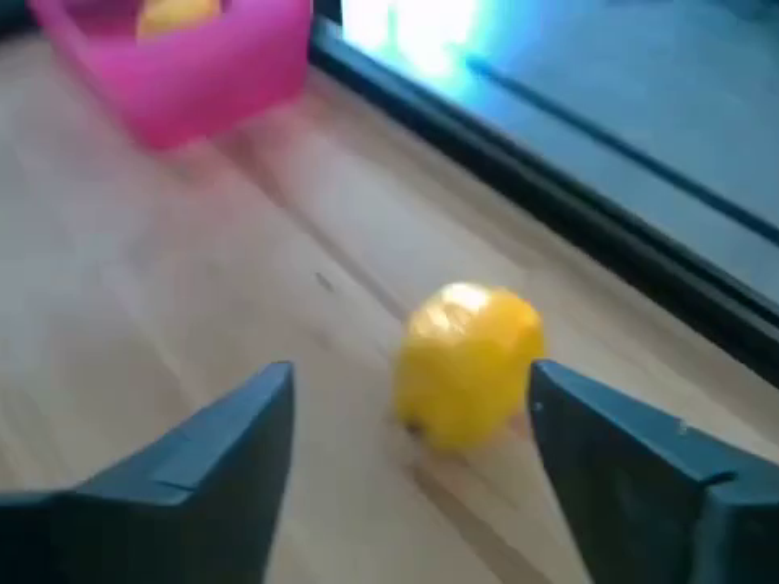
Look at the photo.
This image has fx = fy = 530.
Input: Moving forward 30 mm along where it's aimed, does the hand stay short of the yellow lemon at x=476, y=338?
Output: yes
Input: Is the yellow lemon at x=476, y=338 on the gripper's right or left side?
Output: right
